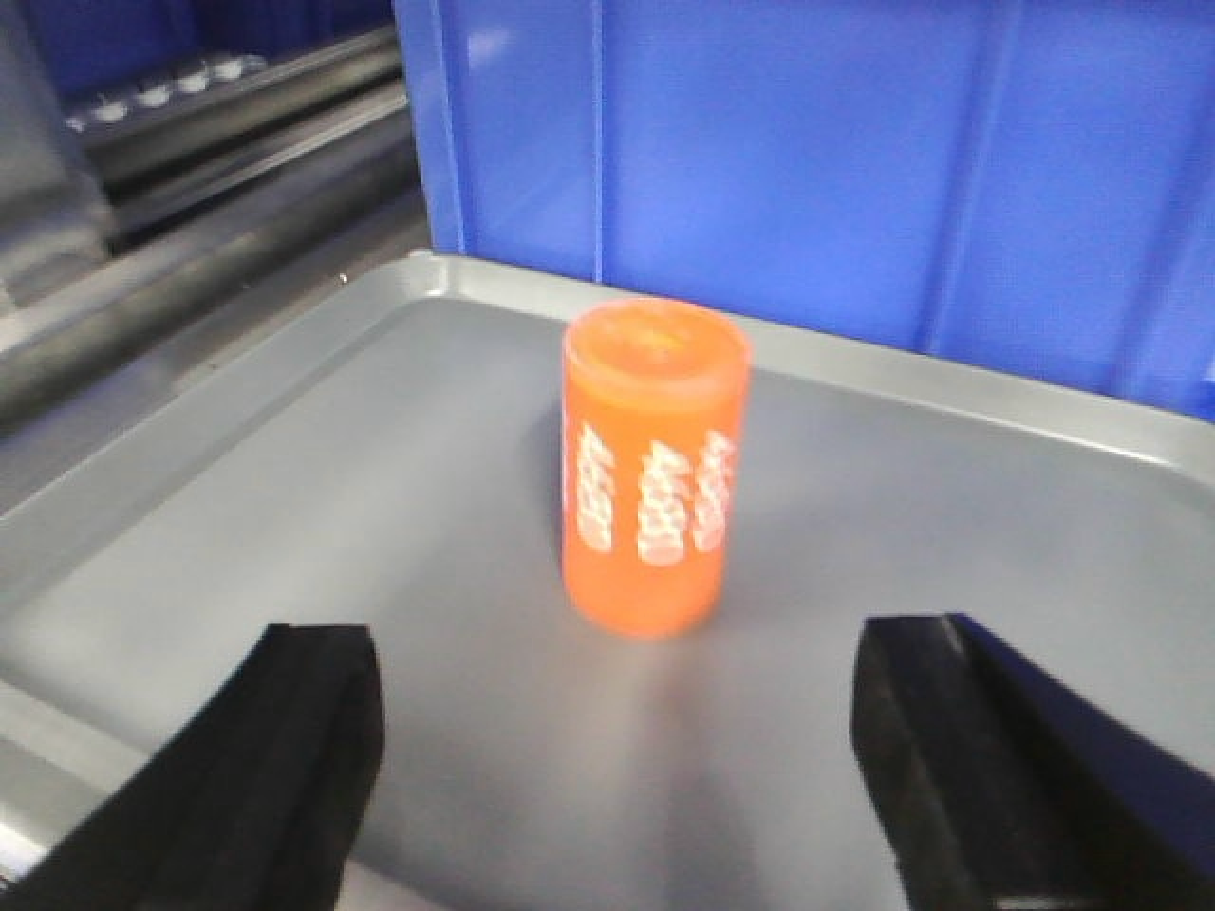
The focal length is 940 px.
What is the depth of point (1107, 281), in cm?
32.1
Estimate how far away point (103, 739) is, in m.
0.220
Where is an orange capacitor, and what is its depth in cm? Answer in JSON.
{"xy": [655, 369], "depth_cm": 22.1}
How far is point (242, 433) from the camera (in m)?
0.331
